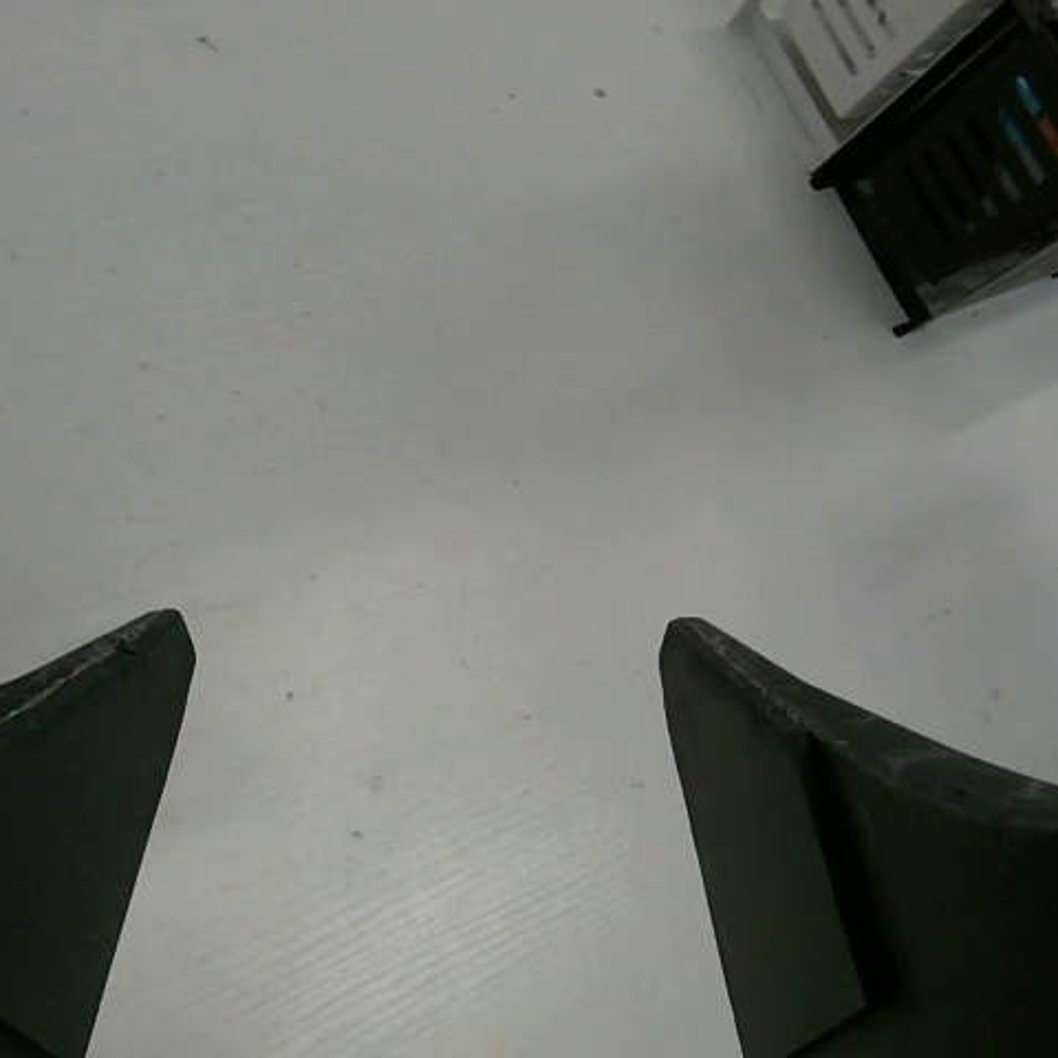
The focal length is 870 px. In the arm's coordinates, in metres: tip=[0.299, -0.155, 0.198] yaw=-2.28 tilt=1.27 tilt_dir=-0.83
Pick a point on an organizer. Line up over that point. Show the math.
Organizer: pixel (990, 181)
Where the gripper would land: (254, 753)
Error right in the picture ≈ 0.325 m
Error up in the picture ≈ 0.286 m
Picture right, in the arm's axes = (cos(yaw), sin(yaw)) = (cos(-2.28), sin(-2.28)) = (-0.651, -0.759)
Picture up, in the arm's axes = (-sin(yaw), cos(yaw)) = (0.759, -0.651)
Move = error right * picture right + error up * picture up = 0.325 * (-0.651, -0.759) + 0.286 * (0.759, -0.651) = (0.005, -0.433) m
Goal = tip + move = (0.299, -0.155) + (0.005, -0.433) = (0.304, -0.588) m
Distance to move = sqrt(0.005^2 + (-0.433)^2) = 0.433 m
Lined up to begin with (within 0.02 m)? 0.433 >= 0.02, so no
